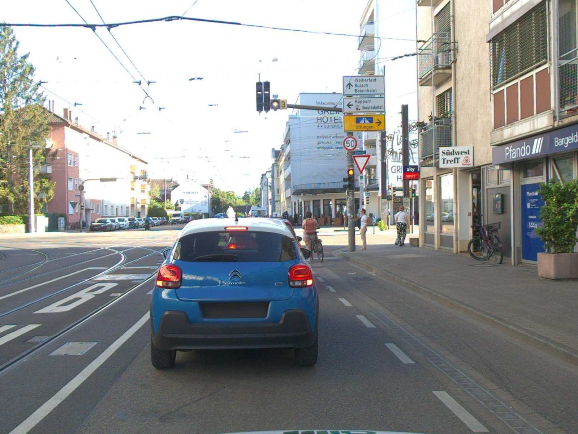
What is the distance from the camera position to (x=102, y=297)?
11.1 metres

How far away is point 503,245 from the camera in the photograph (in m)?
14.9

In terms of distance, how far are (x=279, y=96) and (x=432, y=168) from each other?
6.54 m

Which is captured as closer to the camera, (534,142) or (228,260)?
(228,260)

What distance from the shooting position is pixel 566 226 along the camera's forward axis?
11.2 metres

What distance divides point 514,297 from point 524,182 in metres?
5.80

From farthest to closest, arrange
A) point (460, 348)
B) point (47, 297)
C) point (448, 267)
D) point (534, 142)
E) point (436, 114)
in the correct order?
1. point (436, 114)
2. point (448, 267)
3. point (534, 142)
4. point (47, 297)
5. point (460, 348)

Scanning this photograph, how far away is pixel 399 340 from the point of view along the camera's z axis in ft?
24.1

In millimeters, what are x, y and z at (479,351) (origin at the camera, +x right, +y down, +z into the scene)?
(2153, 1450, 6560)

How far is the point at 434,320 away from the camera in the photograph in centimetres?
843

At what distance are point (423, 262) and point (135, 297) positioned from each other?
27.7ft

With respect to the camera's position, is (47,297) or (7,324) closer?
(7,324)

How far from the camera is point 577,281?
35.8 ft

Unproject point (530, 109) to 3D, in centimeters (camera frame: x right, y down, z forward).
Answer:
(533, -227, 1279)

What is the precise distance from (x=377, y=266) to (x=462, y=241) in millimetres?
4355

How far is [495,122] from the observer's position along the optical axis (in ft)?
47.8

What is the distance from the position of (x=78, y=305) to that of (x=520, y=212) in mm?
10632

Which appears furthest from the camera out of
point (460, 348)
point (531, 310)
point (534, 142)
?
point (534, 142)

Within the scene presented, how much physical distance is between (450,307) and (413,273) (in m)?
4.18

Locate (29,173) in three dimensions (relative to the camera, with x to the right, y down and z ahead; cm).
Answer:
(-2711, -428, 6131)

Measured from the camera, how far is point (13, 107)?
58.3m

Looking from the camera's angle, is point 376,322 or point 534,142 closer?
point 376,322

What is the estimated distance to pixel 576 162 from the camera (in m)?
12.1
